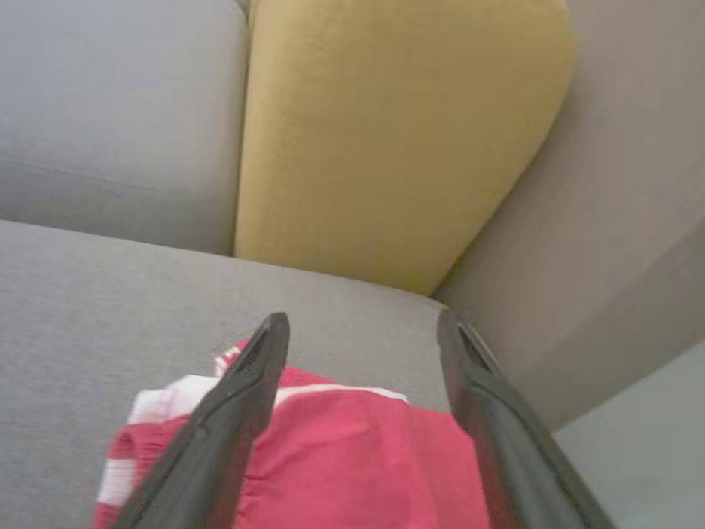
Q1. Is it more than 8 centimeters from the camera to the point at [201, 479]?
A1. no

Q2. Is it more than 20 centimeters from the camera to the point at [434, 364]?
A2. yes

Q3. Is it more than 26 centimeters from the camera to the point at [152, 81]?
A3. yes

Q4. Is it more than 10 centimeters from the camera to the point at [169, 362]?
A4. yes

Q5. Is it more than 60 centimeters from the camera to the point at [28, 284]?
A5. no

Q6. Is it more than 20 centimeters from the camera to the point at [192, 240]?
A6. yes

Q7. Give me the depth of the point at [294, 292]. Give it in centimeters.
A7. about 36.0 centimeters

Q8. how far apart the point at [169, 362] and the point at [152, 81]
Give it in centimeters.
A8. about 53.1 centimeters

